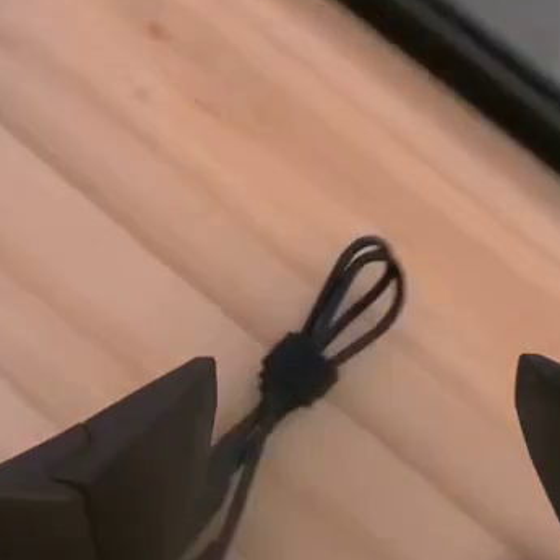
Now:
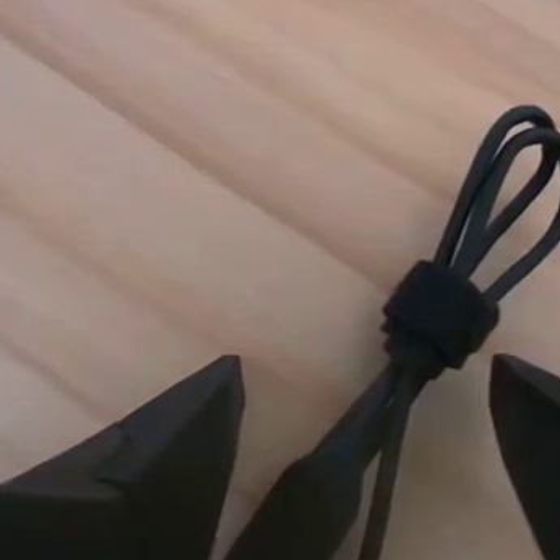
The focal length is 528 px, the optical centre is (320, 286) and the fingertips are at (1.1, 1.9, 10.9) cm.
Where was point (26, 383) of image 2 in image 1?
out of view
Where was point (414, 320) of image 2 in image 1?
[282, 374]
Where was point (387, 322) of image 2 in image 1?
[263, 370]
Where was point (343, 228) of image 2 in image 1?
[240, 300]
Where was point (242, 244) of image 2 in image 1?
[168, 304]
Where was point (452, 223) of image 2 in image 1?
[315, 308]
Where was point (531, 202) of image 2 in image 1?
[375, 299]
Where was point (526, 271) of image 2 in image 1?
[364, 345]
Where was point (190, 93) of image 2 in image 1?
[143, 191]
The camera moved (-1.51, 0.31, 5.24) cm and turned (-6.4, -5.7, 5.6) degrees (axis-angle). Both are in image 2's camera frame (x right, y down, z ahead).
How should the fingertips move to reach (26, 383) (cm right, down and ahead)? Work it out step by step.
Match in image 1: out of view, so can't triangulate
Depth ≈ 10.8 cm
Right of the camera = (x - centre x) × depth / focal length = (26 - 320) × 10.8 / 528 = -6.0 cm
Down from the camera = (y - centre y) × depth / focal length = (383 - 286) × 10.8 / 528 = 2.0 cm
From the fingertips = (right, down, depth) - fingertips = (-6.0, 2.0, 10.8) - (1.1, 1.9, 10.9) = (-7.1, 0.1, -0.1) cm
Would the fingertips close on that exact spot? no
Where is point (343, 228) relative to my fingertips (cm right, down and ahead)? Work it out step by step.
Match in image 1: (240, 300)
Lens distortion: small
With the camera's turn undone = (240, 300) rotated by (6.4, 5.7, -5.6) degrees = (292, 246)
Disparity in x = 292 - 343 = -51 px
Pixels from centre = 292 - 320 = -28 px
Depth = (focal length × move right - pixels from centre × move ahead) / disparity = (528 × (-1.51) - (-28) × 5.24) / (-51) = (-797.28 - (-146.72)) / (-51) = -650.56 / (-51) = 12.8 cm
Right of the camera = (x - centre x) × depth / focal length = (343 - 320) × 12.8 / 528 = 0.6 cm
Down from the camera = (y - centre y) × depth / focal length = (228 - 286) × 12.8 / 528 = -1.4 cm
From the fingertips = (right, down, depth) - fingertips = (0.6, -1.4, 12.8) - (1.1, 1.9, 10.9) = (-0.5, -3.3, 1.9) cm
Would the fingertips close on that exact spot? no
